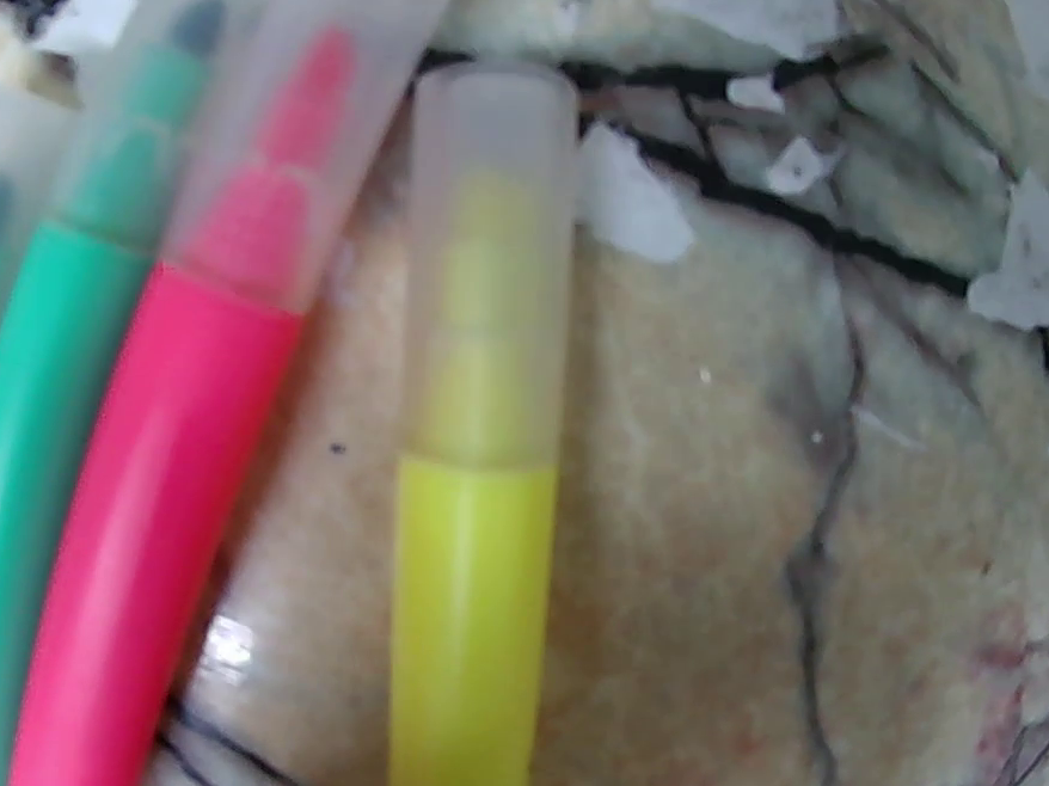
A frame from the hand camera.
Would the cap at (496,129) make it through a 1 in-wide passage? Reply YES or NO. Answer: YES.
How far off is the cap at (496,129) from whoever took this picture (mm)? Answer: 66 mm.
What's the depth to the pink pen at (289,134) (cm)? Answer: 6.9 cm.
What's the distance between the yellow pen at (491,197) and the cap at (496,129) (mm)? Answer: 6 mm.
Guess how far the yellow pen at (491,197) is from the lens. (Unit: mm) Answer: 67 mm.
